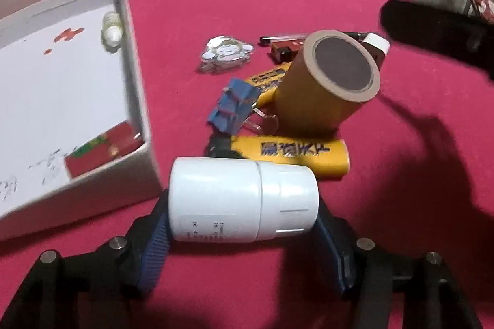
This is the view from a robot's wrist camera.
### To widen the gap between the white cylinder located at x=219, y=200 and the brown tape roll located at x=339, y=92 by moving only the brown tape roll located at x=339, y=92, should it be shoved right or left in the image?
right

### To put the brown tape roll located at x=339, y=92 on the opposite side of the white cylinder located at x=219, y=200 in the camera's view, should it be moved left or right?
left

